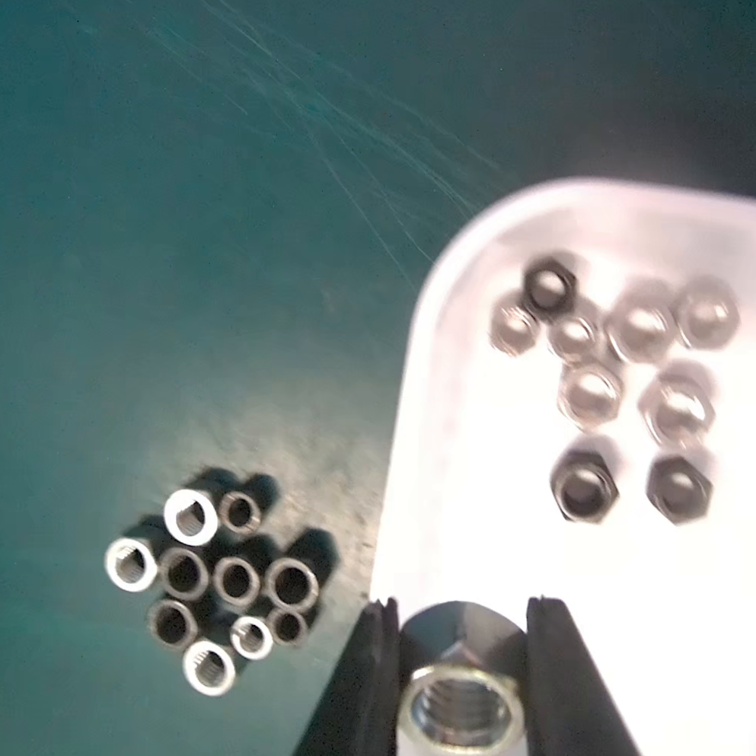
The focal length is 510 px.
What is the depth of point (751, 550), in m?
0.199
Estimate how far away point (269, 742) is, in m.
0.235
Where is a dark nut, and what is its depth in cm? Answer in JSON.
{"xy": [678, 490], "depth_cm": 19.8}
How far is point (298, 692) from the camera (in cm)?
23.1
